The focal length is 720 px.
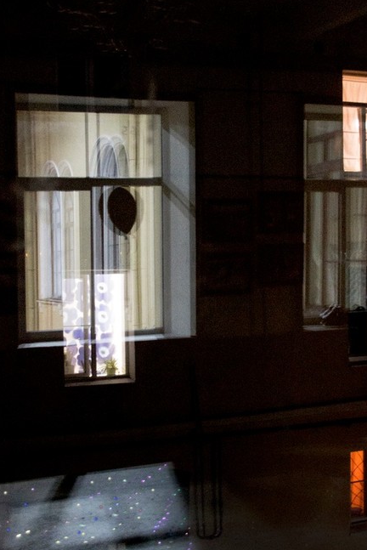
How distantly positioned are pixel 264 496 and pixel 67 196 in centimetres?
239

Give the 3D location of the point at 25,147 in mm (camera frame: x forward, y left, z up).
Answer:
(4169, 917, 737)

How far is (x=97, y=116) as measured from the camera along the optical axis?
4.37 m

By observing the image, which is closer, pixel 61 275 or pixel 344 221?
pixel 61 275

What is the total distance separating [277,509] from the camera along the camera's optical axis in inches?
193

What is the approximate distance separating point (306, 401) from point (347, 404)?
0.36m

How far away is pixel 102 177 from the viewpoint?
437 cm

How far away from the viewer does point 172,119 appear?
15.0 ft

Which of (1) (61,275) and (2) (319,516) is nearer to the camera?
(1) (61,275)

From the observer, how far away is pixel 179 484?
456 cm

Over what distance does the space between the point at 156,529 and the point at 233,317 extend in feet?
4.70

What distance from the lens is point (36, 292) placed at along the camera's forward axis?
4225mm

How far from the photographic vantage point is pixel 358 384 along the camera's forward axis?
528cm

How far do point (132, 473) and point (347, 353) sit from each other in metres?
1.82

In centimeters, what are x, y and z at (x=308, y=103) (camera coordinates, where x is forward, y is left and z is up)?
(501, -87, 120)

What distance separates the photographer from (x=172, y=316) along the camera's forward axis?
460 centimetres

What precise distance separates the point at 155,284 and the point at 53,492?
140cm

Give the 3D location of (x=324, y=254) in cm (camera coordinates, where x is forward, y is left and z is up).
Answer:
(510, -100, 15)

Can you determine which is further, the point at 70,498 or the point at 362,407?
the point at 362,407

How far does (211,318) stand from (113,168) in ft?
3.82

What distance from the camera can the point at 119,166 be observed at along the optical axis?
174 inches
